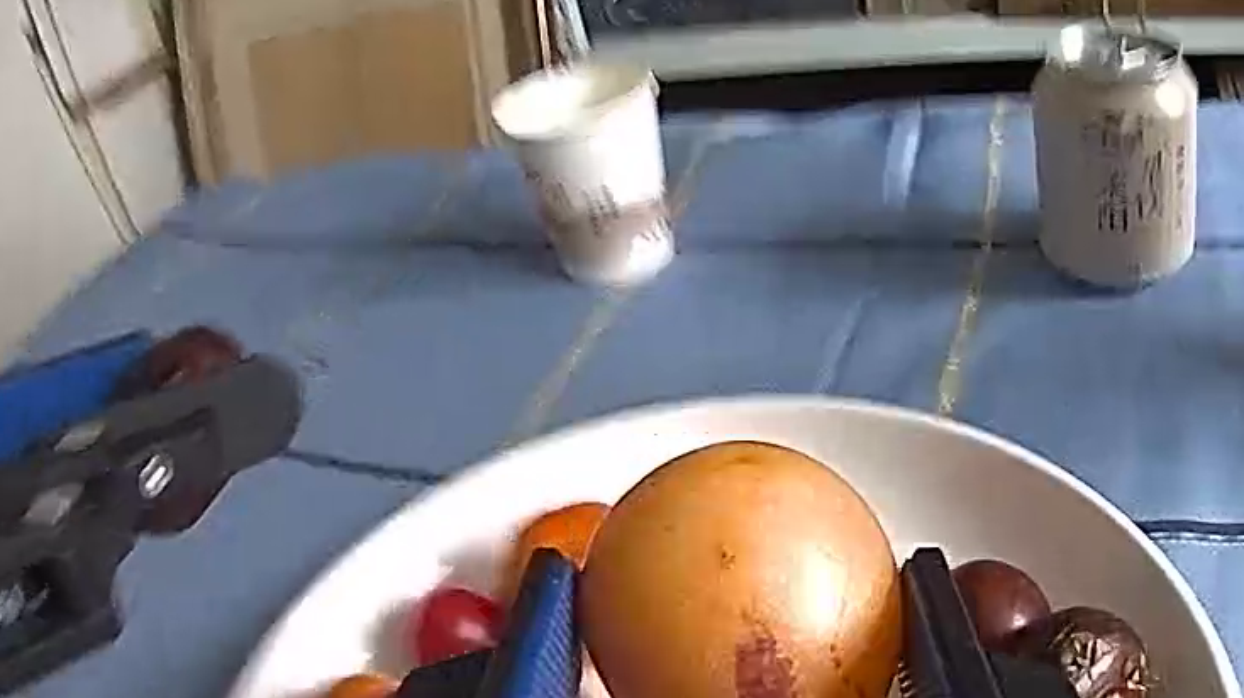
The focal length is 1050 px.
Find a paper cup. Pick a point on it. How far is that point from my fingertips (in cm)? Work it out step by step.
Where the fingertips would meet: pixel (751, 602), depth ~ 12.9 cm
Paper cup: pixel (580, 127), depth ~ 42.3 cm
Forward = object depth - fingertip depth = 42.3 - 12.9 = 29.4 cm
Right of the fingertips ~ -6.8 cm
Down from the fingertips ~ -11.3 cm
Straight-line distance = sqrt(forward**2 + right**2 + down**2) = sqrt(29.4**2 + (-6.8)**2 + (-11.3)**2) = 32.2 cm
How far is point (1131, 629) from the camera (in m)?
0.219
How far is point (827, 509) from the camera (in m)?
0.119
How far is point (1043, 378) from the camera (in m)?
0.359
